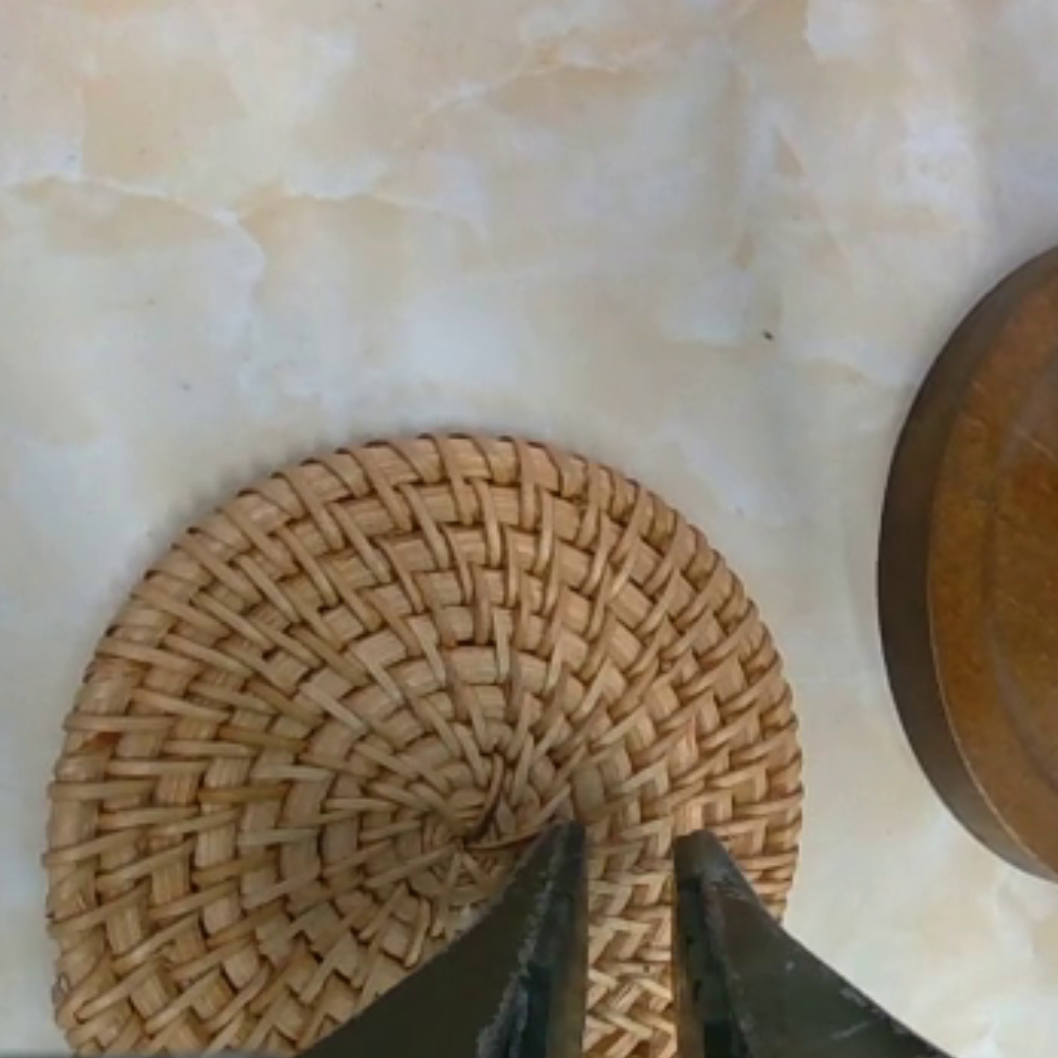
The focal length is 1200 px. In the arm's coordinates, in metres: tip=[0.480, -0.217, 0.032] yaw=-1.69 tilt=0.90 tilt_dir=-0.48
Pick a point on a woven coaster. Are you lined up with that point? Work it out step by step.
Woven coaster: pixel (394, 708)
Going straight down, the gripper lands at: (610, 854)
Offset right in the picture ≈ -0.028 m
Offset up in the picture ≈ 0.020 m
Picture right, in the arm's axes = (cos(yaw), sin(yaw)) = (cos(-1.69), sin(-1.69)) = (-0.119, -0.993)
Picture up, in the arm's axes = (-sin(yaw), cos(yaw)) = (0.993, -0.119)
Move = offset right × picture right + offset up × picture up = -0.028 × (-0.119, -0.993) + 0.020 × (0.993, -0.119) = (0.023, 0.025) m
Goal = tip + move = (0.480, -0.217) + (0.023, 0.025) = (0.503, -0.192) m
Length of the move = √(0.023² + 0.025²) = 0.034 m
Lined up (within 0.02 m)? 0.034 ≥ 0.02, so no
